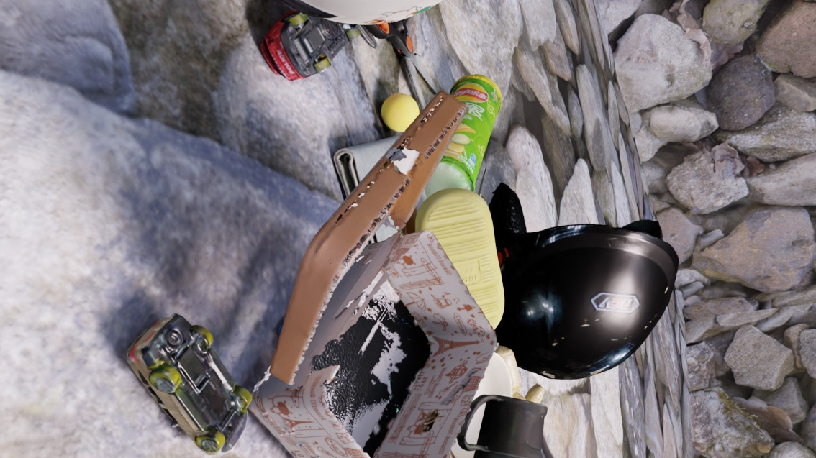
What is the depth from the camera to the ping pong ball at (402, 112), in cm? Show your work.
Edges: (400, 93), (400, 132)
Actual span across the view: about 4.2 cm
Span in pixels = 132 - 93 = 39 px
Focal length: about 660 px
Depth = focal length * actual span / span in pixels = 660 * 4.2 / 39 = 71.1 cm
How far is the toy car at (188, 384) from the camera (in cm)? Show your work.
Edges: (148, 329), (238, 438)
Actual span across the view: about 8.5 cm
Span in pixels = sqrt((238 - 148)^2 + (438 - 329)^2) = 141 px
Depth = focal length * actual span / span in pixels = 660 * 8.5 / 141 = 39.8 cm
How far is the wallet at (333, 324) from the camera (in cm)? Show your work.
Edges: (372, 254), (266, 395)
Actual span across the view: about 14.9 cm
Span in pixels = sqrt((372 - 266)^2 + (395 - 254)^2) = 176 px
Depth = focal length * actual span / span in pixels = 660 * 14.9 / 176 = 55.9 cm
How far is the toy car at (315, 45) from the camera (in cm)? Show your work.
Edges: (259, 47), (359, 27)
Actual span across the view: about 8.8 cm
Span in pixels = sqrt((359 - 259)^2 + (47 - 27)^2) = 102 px
Depth = focal length * actual span / span in pixels = 660 * 8.8 / 102 = 56.9 cm
